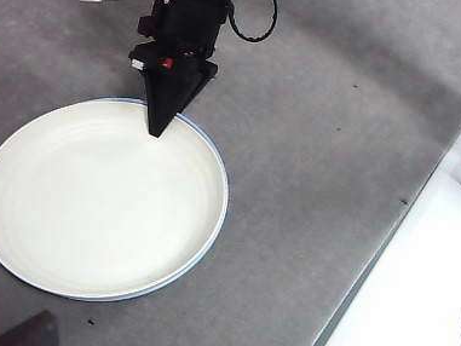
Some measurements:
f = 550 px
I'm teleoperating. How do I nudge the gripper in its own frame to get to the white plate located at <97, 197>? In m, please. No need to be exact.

Left: 0.15 m, then down: 0.11 m, then forward: 0.36 m.

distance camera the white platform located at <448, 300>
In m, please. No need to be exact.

0.51 m.

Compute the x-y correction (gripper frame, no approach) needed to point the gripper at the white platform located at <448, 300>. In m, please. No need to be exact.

Right: 0.17 m, then down: 0.20 m.

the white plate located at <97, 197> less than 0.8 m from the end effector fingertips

Yep.

